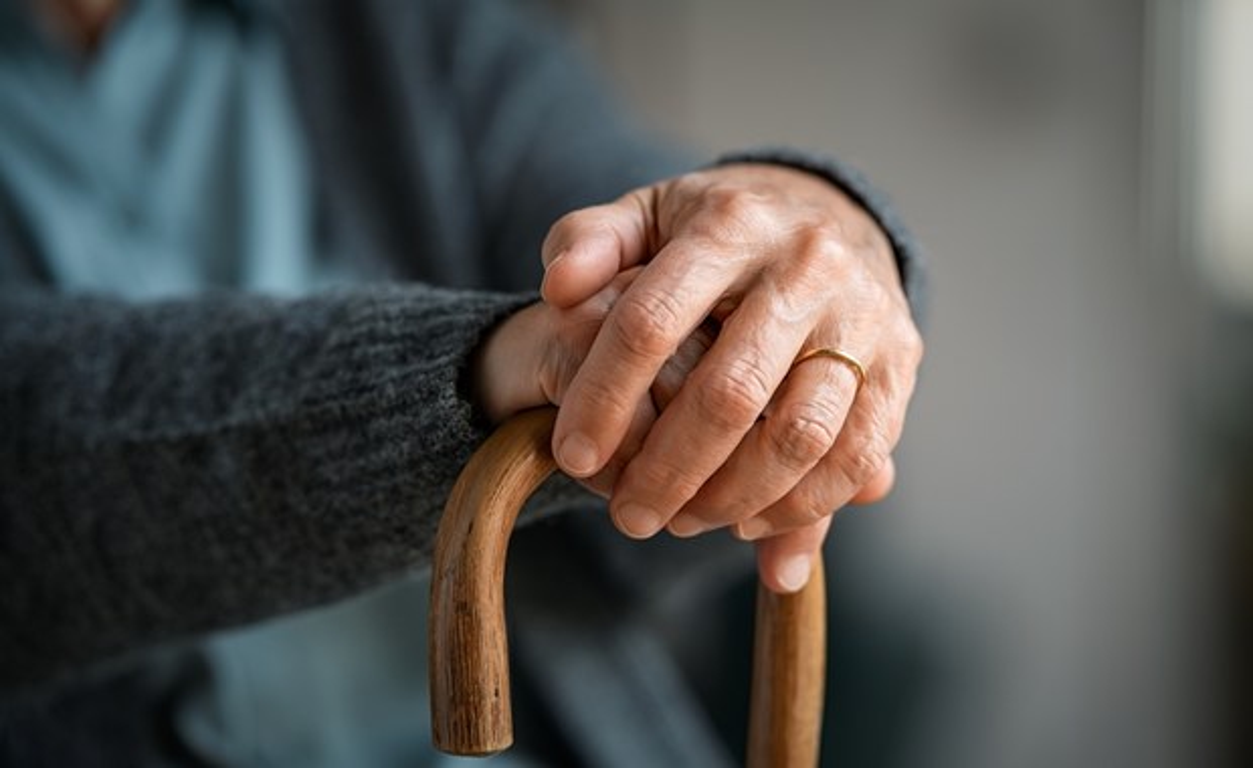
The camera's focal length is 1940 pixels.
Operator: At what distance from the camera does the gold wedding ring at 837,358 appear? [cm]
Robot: Roughly 55.2 centimeters
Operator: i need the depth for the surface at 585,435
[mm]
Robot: Roughly 544 millimeters
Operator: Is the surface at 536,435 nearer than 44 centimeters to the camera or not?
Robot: No
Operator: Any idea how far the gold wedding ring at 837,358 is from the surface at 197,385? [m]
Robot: Roughly 0.264 meters
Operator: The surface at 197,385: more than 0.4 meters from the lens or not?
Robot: Yes
